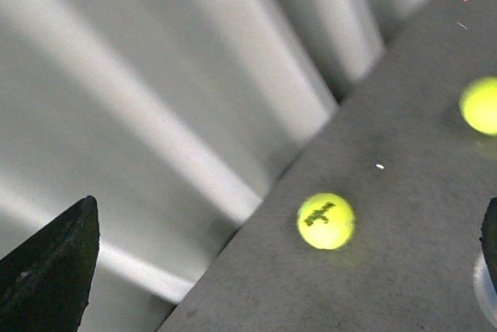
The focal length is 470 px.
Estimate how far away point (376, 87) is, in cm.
73.7
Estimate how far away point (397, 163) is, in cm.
64.0
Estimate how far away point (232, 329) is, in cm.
60.3
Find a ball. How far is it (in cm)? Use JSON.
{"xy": [326, 215], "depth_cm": 57.6}
